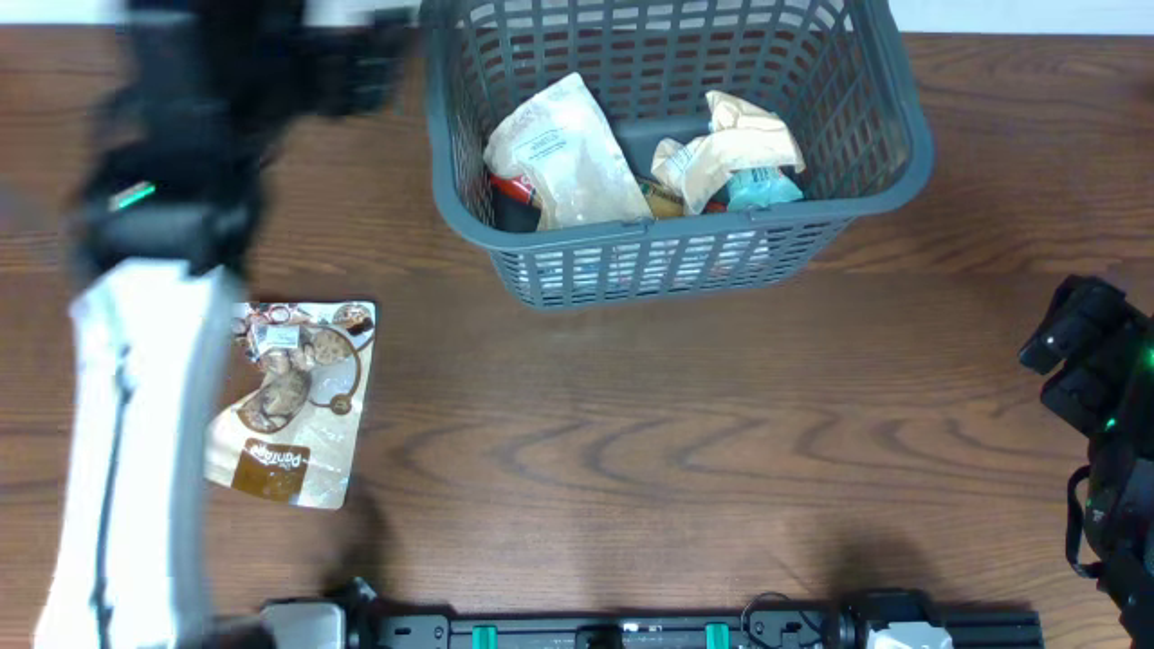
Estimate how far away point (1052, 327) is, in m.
0.48
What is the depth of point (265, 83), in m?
0.49
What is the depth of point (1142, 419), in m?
0.36
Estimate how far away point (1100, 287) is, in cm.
45.7
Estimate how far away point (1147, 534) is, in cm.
34.1
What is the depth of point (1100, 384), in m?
0.46
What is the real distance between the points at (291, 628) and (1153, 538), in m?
0.51
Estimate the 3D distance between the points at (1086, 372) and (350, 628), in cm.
57.8
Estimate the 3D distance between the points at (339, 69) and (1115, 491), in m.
0.50
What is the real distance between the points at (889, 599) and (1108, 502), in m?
0.37
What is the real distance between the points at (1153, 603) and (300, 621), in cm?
52.0
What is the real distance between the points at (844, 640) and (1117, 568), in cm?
38.6
